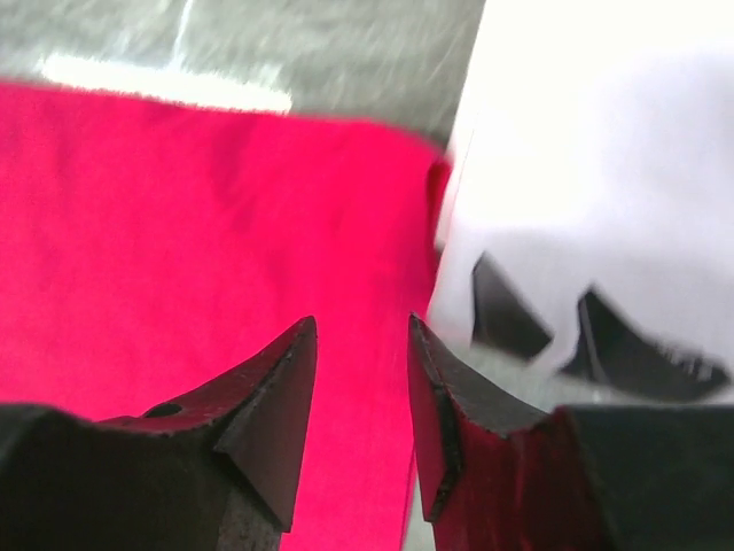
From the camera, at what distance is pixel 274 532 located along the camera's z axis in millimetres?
94

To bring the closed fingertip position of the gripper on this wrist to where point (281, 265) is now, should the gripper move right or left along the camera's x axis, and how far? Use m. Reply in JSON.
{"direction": "left", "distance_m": 0.035}

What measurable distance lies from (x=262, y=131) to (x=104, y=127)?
6.4cm

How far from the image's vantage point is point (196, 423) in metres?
0.067

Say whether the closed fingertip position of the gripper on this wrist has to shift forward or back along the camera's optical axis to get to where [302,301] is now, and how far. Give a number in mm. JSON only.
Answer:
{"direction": "forward", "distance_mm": 50}

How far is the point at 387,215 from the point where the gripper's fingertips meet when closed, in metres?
0.054

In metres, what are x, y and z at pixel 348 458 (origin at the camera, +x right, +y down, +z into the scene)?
(-0.014, 0.092, 0.225)

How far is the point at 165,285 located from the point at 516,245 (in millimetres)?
152

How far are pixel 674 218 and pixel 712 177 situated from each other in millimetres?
13

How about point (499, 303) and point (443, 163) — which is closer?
point (499, 303)

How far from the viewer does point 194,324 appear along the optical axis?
20.7cm

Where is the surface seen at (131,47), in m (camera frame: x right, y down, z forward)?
(-0.093, -0.086, 0.170)

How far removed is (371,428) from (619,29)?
18.5 centimetres

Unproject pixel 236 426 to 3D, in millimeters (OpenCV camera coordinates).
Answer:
(-22, 24, 70)

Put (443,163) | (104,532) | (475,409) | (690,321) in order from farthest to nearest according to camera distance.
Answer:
(443,163) → (690,321) → (475,409) → (104,532)

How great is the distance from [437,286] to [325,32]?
0.332 ft

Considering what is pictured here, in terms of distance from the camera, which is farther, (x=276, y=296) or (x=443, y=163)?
(x=276, y=296)

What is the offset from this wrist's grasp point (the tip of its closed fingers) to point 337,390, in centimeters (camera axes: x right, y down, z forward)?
(-1.3, 3.7, 6.4)

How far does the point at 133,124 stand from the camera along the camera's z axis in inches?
7.00

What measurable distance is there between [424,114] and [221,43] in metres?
0.081

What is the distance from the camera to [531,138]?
0.425ft

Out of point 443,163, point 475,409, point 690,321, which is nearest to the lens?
point 475,409

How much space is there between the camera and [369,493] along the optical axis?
23.1 cm

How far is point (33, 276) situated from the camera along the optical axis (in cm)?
20.3

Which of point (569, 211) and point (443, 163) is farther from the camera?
point (443, 163)

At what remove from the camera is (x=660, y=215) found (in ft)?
0.402

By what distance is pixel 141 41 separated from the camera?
0.169 metres
